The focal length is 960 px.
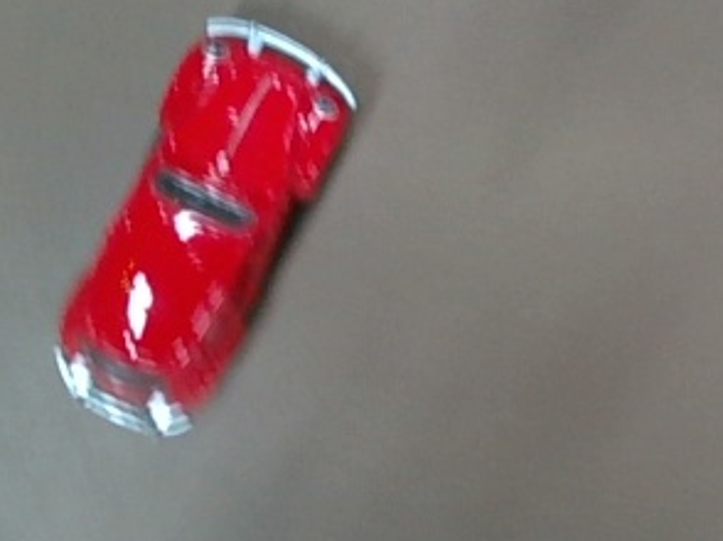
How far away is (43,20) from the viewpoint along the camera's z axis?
0.27 metres

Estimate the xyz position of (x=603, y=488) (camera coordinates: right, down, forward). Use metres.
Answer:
(0.075, 0.067, 0.292)

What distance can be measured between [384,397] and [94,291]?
8.7cm

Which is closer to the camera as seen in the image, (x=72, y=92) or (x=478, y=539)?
(x=72, y=92)

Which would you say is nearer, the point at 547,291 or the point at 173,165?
the point at 173,165

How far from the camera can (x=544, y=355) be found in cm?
28.1

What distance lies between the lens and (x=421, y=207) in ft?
0.89

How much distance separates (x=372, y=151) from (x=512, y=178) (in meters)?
0.04

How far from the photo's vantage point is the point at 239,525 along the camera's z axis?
30.4 centimetres

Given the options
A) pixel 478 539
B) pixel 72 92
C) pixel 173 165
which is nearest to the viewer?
pixel 173 165

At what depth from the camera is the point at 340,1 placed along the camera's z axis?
25.8 cm

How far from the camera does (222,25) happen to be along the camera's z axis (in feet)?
0.85

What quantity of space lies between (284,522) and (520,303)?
0.10 m

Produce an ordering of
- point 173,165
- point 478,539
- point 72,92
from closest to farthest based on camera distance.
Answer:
point 173,165 < point 72,92 < point 478,539

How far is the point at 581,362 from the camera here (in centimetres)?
28.1

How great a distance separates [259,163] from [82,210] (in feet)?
0.20

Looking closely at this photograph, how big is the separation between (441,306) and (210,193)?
74 millimetres

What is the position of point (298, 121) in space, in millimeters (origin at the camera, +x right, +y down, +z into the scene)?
(-16, -39, 252)

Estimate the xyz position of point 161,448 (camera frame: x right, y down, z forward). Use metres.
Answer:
(-0.058, 0.053, 0.299)

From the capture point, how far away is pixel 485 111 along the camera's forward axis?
26.3cm

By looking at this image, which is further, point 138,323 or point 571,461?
point 571,461

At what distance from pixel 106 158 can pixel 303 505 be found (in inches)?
4.65

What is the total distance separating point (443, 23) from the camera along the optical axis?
0.843 ft
